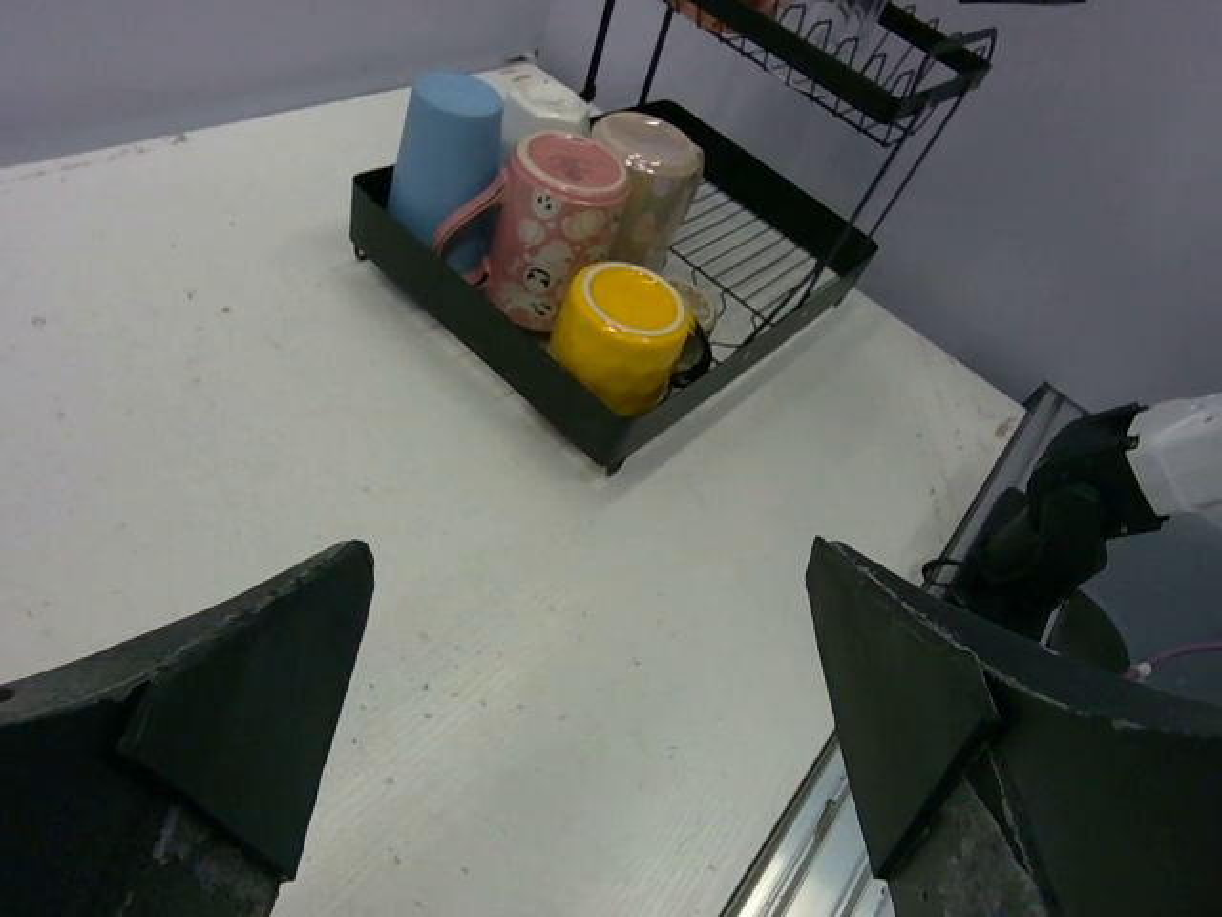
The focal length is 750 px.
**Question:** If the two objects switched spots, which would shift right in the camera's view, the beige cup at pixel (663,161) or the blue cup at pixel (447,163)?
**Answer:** the blue cup

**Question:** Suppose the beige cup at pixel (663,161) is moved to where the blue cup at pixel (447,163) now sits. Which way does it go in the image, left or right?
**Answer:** left

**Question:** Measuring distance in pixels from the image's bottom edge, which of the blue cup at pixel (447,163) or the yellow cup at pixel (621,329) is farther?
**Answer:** the blue cup

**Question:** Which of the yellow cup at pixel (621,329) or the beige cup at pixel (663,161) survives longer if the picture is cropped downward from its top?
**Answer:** the yellow cup

